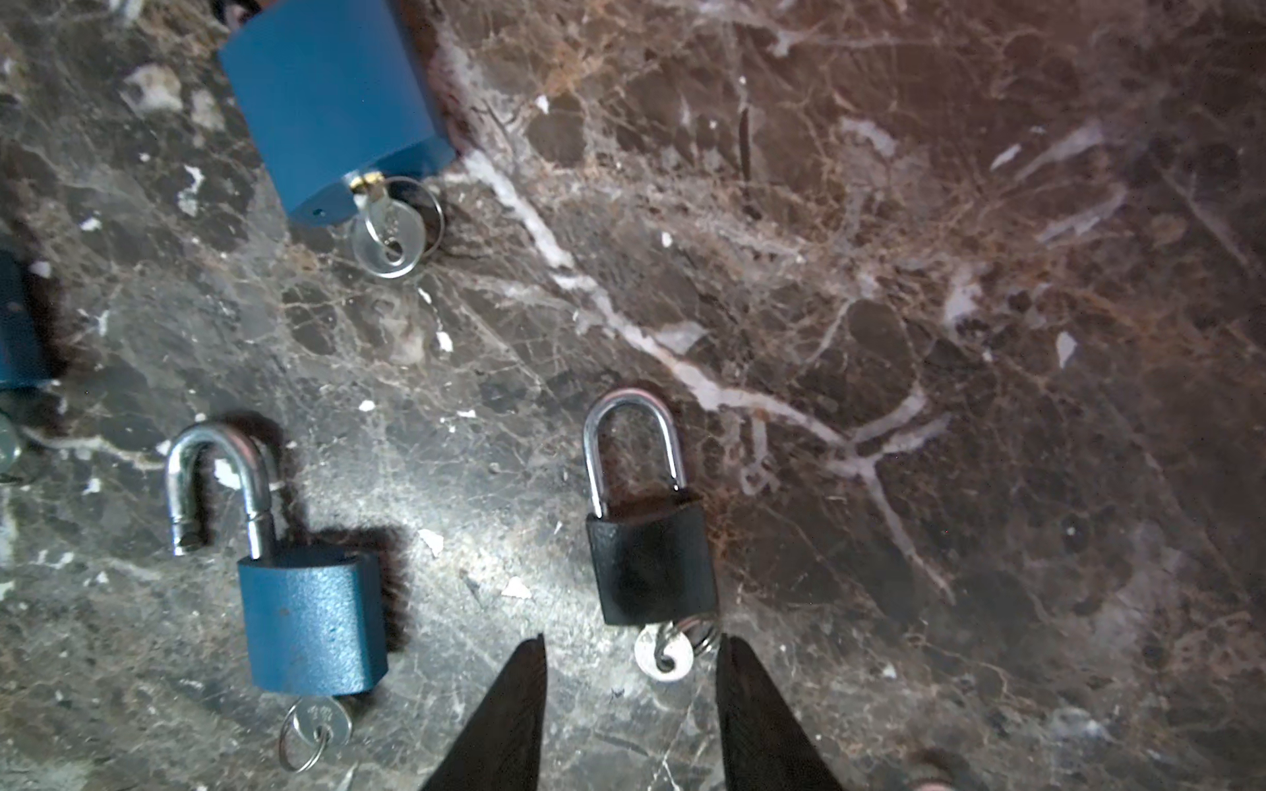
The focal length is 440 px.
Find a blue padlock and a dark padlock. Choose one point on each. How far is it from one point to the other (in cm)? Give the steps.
Blue padlock: pixel (322, 67), depth ≈ 10.2 cm
Dark padlock: pixel (653, 556), depth ≈ 11.6 cm
Offset across the image ≈ 13.4 cm
Depth offset = 11.6 − 10.2 = 1.4 cm
Distance = √(offset across the image² + depth offset²) = √(13.4² + 1.4²) = 13.5 cm
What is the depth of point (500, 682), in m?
0.079
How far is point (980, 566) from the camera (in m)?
0.125
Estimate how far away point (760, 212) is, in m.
0.118
